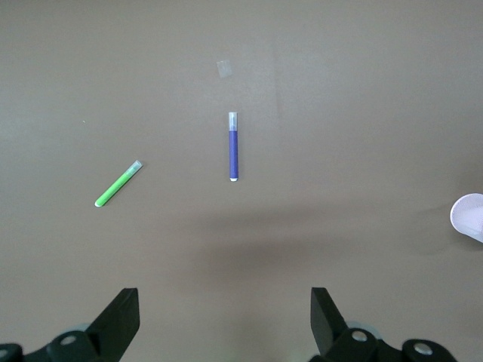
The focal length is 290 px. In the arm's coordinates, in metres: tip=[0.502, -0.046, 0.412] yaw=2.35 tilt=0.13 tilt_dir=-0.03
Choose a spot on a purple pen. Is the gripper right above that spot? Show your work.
Purple pen: at (232, 116)
Spot straight below the gripper: (259, 177)
Offset right in the image ~ -0.052 m
Offset up in the image ~ 0.118 m
Image right, in the arm's axes = (cos(yaw), sin(yaw)) = (cos(2.35), sin(2.35)) = (-0.703, 0.711)
Image up, in the arm's axes = (-sin(yaw), cos(yaw)) = (-0.711, -0.703)
Move = offset right * image right + offset up * image up = -0.052 * (-0.703, 0.711) + 0.118 * (-0.711, -0.703) = (-0.047, -0.120) m
New position = tip + move = (0.502, -0.046) + (-0.047, -0.120) = (0.455, -0.166) m
Length of the move = sqrt((-0.047)**2 + (-0.120)**2) = 0.129 m
Lined up (within 0.02 m)? 0.129 >= 0.02, so no
